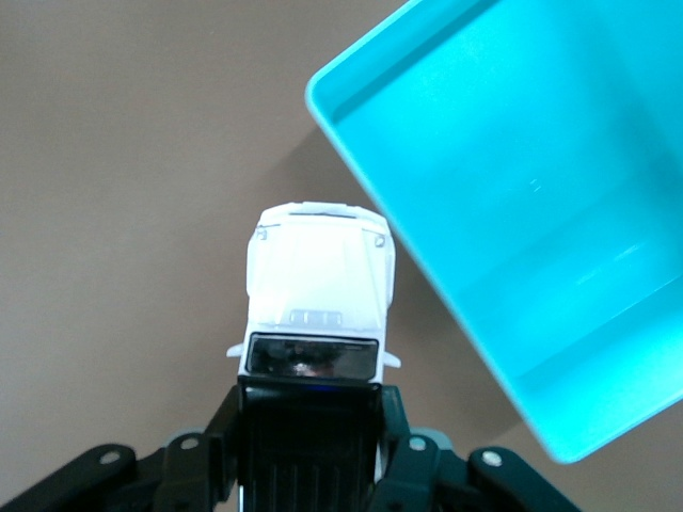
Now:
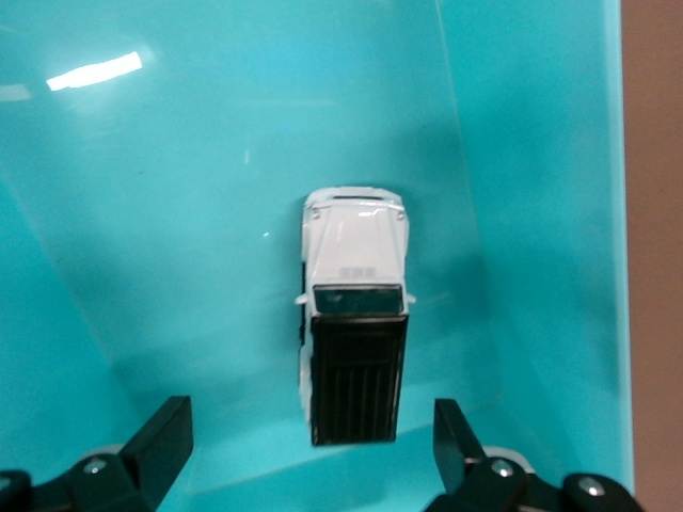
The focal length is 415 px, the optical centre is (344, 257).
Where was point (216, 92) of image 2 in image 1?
[492, 105]
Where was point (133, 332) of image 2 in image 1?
[474, 264]
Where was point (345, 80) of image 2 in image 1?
[560, 70]
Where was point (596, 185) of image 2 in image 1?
out of view
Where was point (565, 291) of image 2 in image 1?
out of view
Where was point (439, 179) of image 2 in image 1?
[632, 105]
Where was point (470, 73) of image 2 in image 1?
[641, 33]
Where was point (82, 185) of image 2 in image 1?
[432, 183]
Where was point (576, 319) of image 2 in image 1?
out of view
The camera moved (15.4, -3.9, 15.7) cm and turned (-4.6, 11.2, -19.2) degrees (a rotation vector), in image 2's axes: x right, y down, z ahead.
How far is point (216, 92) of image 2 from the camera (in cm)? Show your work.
Same point in image 1: (492, 105)
Lens distortion: small
Corrected for the turn = (492, 105) rotated by (4.6, -11.2, 19.2) degrees = (455, 120)
Parallax in x = 455 - 216 = 239 px
Pixels from centre = 455 - 344 = 111 px
Depth = (focal length * move right - pixels from centre * move ahead) / parallax = (415 * 15.4 - 111 * 15.7) / 239 = (6391 - 1742.7) / 239 = 4648.3 / 239 = 19.4 cm
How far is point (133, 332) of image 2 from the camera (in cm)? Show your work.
Same point in image 1: (474, 264)
Lens distortion: small
Corrected for the turn = (474, 264) rotated by (4.6, -11.2, 19.2) degrees = (387, 259)
Parallax in x = 387 - 133 = 254 px
Pixels from centre = 387 - 344 = 43 px
Depth = (focal length * move right - pixels from centre * move ahead) / parallax = (415 * 15.4 - 43 * 15.7) / 254 = (6391 - 675.1) / 254 = 5715.9 / 254 = 22.5 cm
